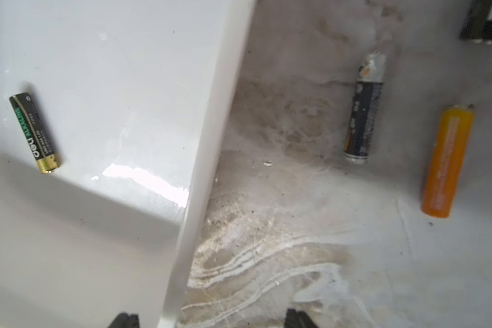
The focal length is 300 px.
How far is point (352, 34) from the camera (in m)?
0.125
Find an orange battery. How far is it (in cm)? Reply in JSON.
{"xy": [457, 119], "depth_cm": 11.5}
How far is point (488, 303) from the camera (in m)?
0.136
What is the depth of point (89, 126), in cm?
16.7
